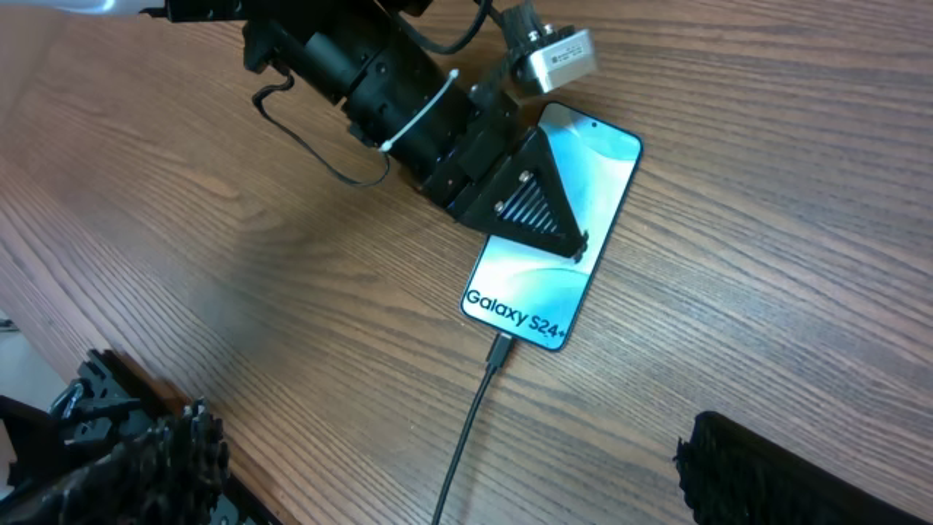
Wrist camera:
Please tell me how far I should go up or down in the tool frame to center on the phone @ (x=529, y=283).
Down: 8.1 cm.
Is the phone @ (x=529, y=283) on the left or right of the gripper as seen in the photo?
Right.
